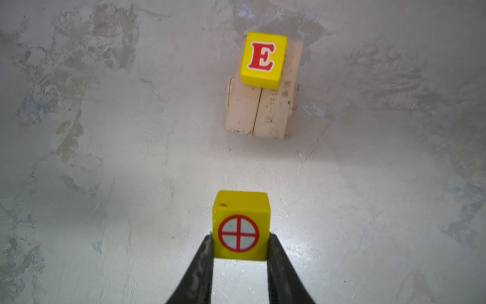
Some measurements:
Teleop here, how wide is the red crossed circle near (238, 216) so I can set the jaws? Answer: about 2.1 centimeters
